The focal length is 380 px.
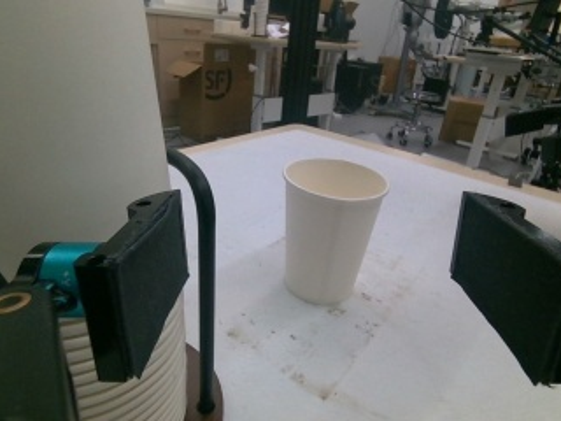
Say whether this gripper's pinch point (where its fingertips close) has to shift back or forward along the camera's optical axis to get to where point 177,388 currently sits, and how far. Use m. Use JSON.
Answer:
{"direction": "forward", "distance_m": 0.048}

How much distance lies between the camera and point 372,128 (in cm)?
356.4

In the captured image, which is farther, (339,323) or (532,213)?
(532,213)

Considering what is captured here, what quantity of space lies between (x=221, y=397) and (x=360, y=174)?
0.177 metres

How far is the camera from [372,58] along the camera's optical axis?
4.693m

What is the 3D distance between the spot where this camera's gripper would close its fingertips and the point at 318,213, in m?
0.125

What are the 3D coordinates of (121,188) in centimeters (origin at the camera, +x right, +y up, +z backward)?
(-4.4, 0.6, -10.7)

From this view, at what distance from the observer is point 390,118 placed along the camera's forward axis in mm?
4113

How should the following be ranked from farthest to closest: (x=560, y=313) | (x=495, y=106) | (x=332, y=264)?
(x=495, y=106)
(x=332, y=264)
(x=560, y=313)

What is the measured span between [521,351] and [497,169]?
3.091 meters

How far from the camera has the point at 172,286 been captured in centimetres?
9.1

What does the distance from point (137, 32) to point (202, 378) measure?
0.471ft

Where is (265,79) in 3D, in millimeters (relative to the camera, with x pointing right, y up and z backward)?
(-91, 800, -2330)

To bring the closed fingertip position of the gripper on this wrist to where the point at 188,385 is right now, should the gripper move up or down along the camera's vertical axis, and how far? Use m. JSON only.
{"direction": "down", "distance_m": 0.081}

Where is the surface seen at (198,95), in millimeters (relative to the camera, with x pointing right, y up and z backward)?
(-551, 778, -2582)

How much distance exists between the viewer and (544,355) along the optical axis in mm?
67

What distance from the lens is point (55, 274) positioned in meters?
0.074

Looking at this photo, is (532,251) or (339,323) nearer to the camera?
(532,251)

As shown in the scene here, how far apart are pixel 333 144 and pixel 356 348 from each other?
0.472 m

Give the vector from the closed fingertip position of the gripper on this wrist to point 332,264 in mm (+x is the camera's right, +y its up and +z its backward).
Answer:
(24, -29, -145)

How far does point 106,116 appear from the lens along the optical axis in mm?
99

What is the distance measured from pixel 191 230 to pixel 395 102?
469.7 centimetres

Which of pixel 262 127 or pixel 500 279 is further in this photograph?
pixel 262 127

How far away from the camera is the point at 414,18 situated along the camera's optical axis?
163.63 inches

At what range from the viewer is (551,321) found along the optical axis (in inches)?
2.58

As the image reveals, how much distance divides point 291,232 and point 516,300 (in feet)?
0.632

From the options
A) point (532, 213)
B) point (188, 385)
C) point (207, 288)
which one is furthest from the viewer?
point (532, 213)
